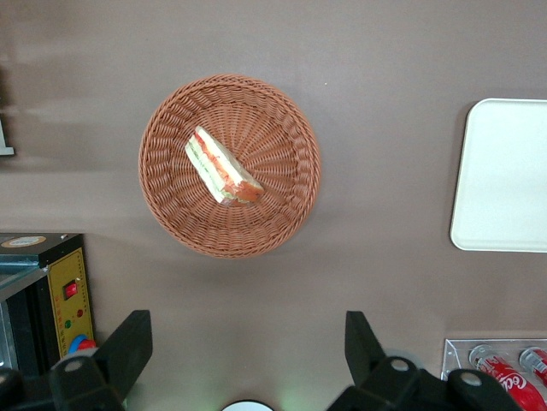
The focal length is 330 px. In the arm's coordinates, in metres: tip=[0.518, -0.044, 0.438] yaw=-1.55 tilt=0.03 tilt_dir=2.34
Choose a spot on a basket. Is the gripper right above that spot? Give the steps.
Basket: pixel (248, 115)
Spot straight below the gripper: (272, 194)
Error right in the image: about -0.039 m
Error up in the image: about 0.135 m
Image right, in the arm's axes = (cos(yaw), sin(yaw)) = (cos(-1.55), sin(-1.55)) = (0.021, -1.000)
Image up, in the arm's axes = (-sin(yaw), cos(yaw)) = (1.000, 0.021)
Move = error right * image right + error up * image up = -0.039 * (0.021, -1.000) + 0.135 * (1.000, 0.021) = (0.134, 0.042) m
New position = tip + move = (0.518, -0.044) + (0.134, 0.042) = (0.652, -0.002) m
Length of the move = sqrt(0.134^2 + 0.042^2) = 0.140 m
Lined up (within 0.02 m)? 0.140 >= 0.02, so no
